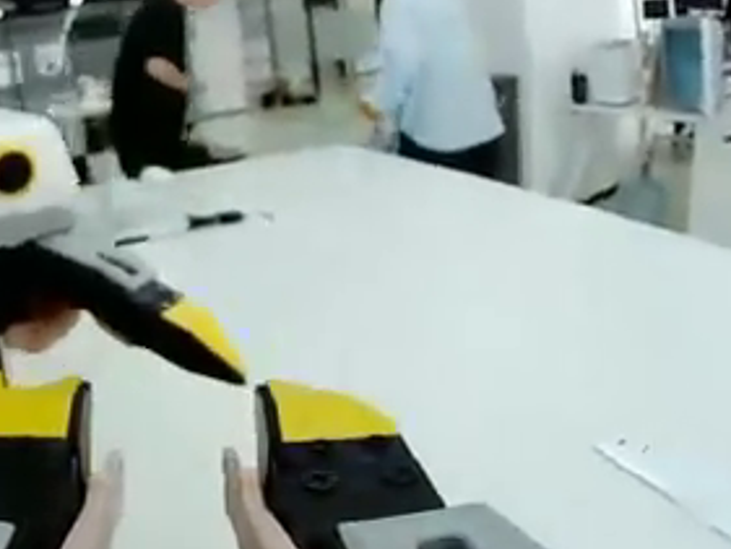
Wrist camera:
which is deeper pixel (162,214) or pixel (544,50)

pixel (544,50)

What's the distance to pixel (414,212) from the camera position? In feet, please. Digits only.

4.4

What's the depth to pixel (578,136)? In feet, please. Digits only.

9.7

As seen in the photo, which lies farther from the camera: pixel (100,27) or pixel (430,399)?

pixel (100,27)

